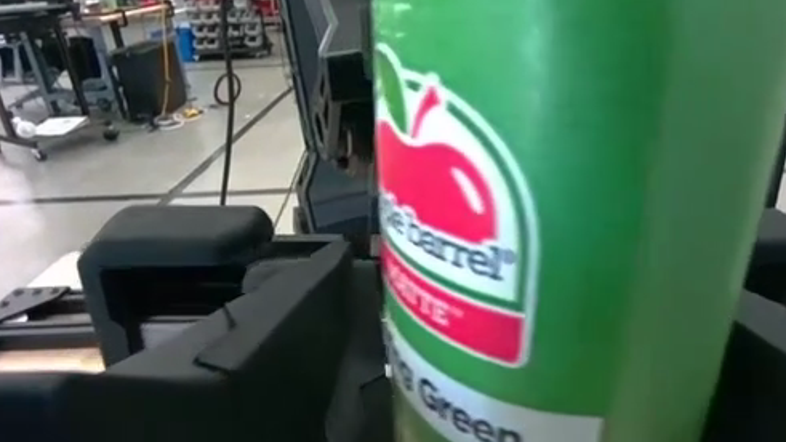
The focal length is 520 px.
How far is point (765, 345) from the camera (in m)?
0.067
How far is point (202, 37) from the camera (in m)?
5.133
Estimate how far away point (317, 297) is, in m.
0.085
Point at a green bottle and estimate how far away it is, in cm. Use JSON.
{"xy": [596, 8], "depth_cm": 4.6}
